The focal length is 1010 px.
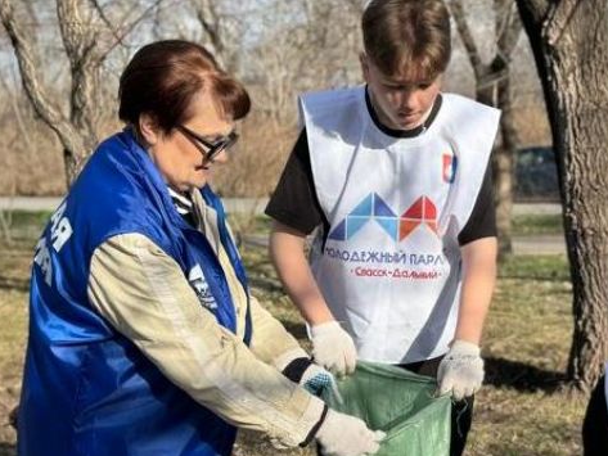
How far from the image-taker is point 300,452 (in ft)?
15.2

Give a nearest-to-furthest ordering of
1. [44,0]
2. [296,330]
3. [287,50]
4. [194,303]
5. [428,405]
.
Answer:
[194,303]
[428,405]
[296,330]
[44,0]
[287,50]

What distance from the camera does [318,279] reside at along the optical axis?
8.52ft

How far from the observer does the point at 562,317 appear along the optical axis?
24.0 feet

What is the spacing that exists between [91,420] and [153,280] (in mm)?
309

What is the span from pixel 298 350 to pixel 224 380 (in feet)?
1.62

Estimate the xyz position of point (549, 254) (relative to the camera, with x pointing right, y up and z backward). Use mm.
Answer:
(2855, -313, -11568)

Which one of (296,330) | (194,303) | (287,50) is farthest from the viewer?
(287,50)

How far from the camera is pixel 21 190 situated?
998 inches

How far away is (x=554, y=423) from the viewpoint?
16.0 ft

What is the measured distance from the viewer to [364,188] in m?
2.43

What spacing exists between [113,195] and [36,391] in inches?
16.1

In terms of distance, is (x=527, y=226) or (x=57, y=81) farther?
(x=527, y=226)

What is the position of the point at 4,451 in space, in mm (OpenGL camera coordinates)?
(-1379, -1040, -4747)

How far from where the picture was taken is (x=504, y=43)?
1077 centimetres

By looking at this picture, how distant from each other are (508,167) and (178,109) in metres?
9.92

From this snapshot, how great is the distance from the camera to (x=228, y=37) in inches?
490

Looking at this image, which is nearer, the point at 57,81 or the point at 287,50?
the point at 57,81

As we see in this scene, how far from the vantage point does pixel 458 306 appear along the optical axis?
251 cm

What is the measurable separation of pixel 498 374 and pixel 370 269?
355 cm

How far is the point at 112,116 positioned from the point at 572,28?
169 inches

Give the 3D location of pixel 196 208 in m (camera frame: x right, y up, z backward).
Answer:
(-0.21, 0.03, -1.99)

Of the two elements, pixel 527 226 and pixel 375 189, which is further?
pixel 527 226
